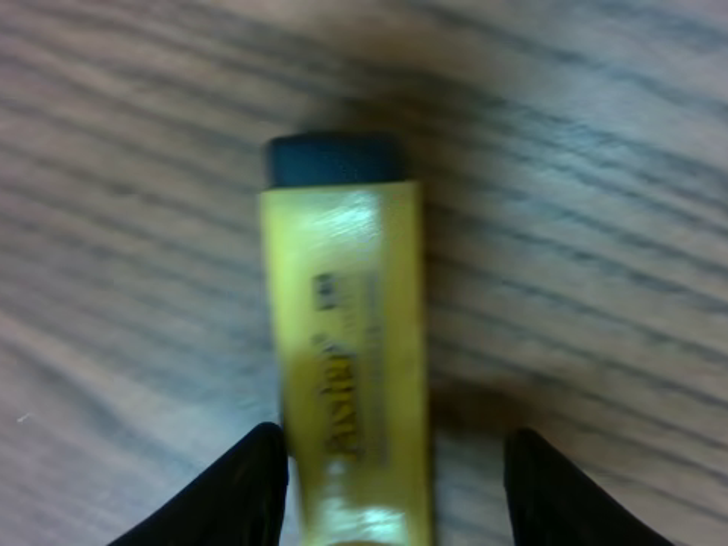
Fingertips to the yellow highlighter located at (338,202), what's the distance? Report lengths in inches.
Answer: 2.0 in.
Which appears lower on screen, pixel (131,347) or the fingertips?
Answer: The fingertips.
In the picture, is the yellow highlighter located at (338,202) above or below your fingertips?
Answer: Above.
